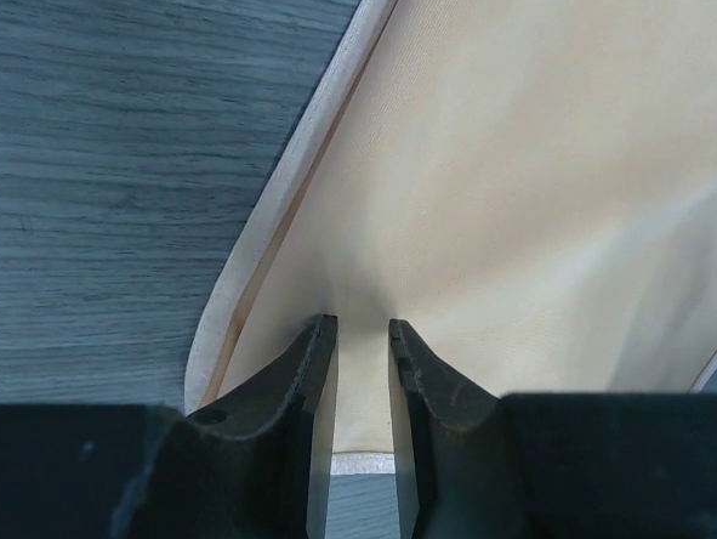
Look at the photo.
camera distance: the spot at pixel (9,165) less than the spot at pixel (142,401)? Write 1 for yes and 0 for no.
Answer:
1
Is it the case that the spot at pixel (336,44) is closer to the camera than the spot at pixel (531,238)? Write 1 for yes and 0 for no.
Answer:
1
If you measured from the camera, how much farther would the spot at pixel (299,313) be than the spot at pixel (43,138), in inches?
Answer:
1.6 in.
